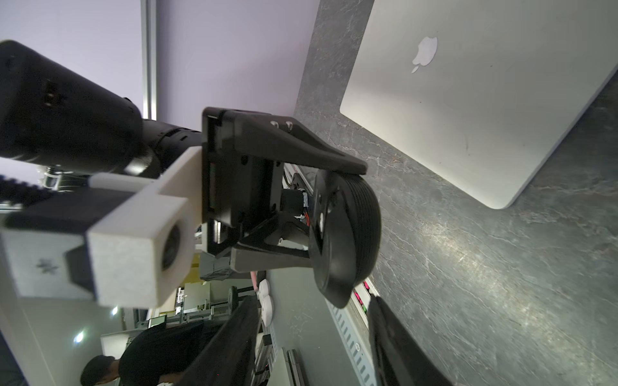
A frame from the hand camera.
Looking at this photo, what's the depth of the silver laptop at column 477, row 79?
roughly 20.0 centimetres
Does the robot need to move its hand up or down, as its camera sees things, to point at the silver laptop?
up
Which way to the silver laptop from the tool tip, left or right?
right
